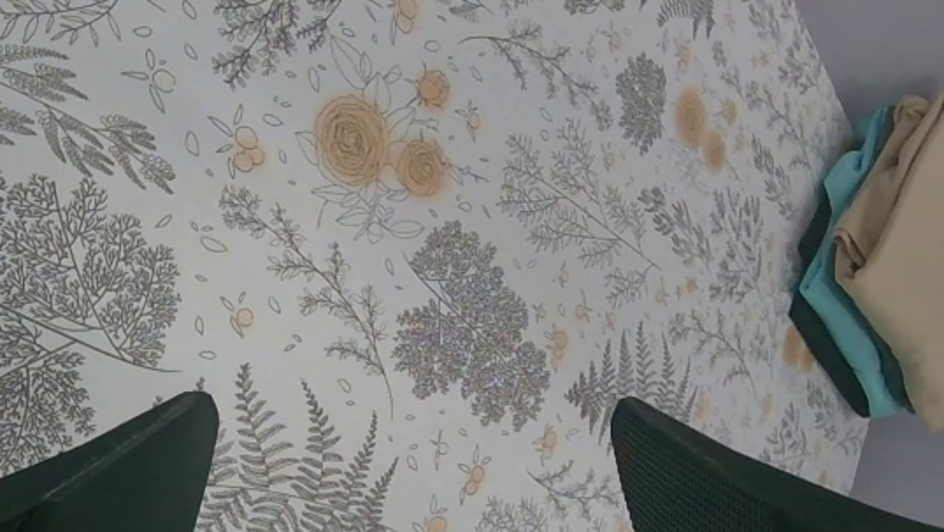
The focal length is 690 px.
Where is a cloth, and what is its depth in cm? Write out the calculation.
Pixel: (913, 243)
Opposite edges: (912, 99), (912, 402)
Span in the image = 402 − 99 = 303 px
True span ≈ 27.8 cm
Depth = focal length × true span / span in the image = 690 × 27.8 / 303 = 63.3 cm
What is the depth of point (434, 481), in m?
0.354
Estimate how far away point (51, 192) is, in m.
0.231
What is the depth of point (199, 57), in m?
0.259
